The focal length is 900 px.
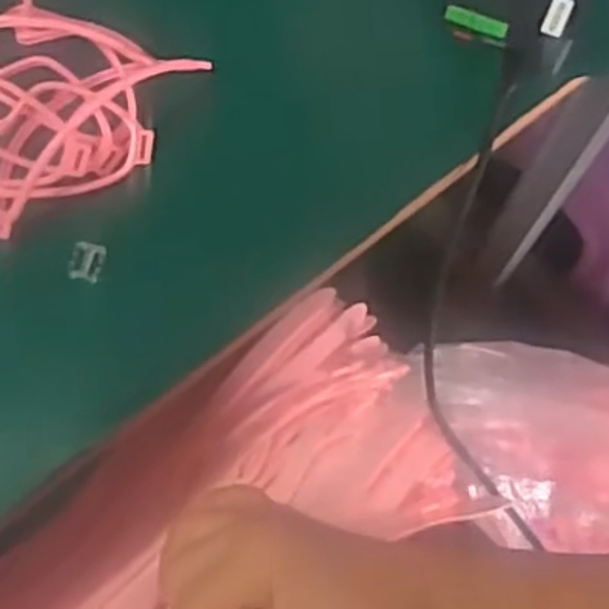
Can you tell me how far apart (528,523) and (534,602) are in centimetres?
25.1

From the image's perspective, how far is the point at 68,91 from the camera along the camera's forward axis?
44.7 cm

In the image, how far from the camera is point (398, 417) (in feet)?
1.903

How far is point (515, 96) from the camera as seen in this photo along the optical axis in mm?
489

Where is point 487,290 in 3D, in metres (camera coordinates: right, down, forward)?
(0.228, -0.019, 1.152)

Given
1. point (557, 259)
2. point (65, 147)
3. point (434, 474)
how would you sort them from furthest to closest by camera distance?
point (557, 259) → point (434, 474) → point (65, 147)

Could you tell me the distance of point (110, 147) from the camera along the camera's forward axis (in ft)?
1.523

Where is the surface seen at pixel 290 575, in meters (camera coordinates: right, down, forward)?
(-0.006, 0.099, 0.342)

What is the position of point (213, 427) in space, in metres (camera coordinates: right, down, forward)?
(-0.056, 0.075, 0.557)

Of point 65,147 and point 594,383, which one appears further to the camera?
point 594,383

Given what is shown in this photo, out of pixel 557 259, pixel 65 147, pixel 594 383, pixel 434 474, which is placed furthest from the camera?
pixel 557 259

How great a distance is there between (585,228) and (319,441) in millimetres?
622

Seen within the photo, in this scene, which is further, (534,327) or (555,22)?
(534,327)

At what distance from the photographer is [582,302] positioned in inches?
44.65

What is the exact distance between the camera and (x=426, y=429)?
1.926ft

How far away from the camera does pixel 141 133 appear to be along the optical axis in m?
0.467

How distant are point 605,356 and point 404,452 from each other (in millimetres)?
661

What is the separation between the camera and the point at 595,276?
1107 millimetres

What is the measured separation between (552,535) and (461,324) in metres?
0.289

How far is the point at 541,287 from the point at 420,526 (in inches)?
25.53

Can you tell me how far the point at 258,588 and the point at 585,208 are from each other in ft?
2.662

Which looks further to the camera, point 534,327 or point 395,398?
point 534,327

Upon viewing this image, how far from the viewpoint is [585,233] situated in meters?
1.071
